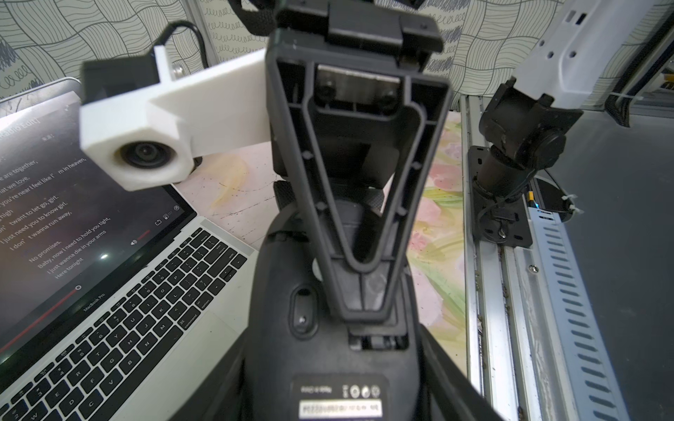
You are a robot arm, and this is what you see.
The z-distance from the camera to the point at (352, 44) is 8 cm.
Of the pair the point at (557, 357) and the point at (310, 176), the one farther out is the point at (557, 357).
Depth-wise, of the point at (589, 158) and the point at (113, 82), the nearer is the point at (113, 82).
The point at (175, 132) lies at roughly 10 cm from the camera.
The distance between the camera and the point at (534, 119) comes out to 26 cm.
